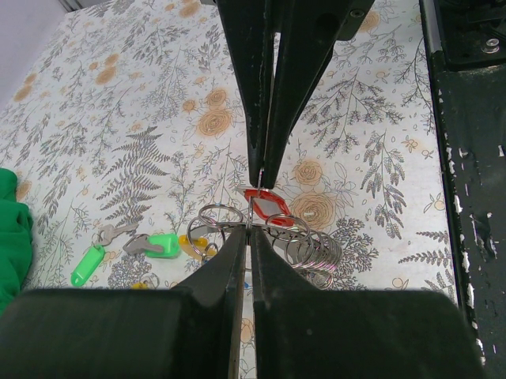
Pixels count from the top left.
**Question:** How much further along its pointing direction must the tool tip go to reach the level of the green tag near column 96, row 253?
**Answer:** 3.2 inches

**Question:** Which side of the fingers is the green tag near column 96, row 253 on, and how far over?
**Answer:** left by 6.6 inches

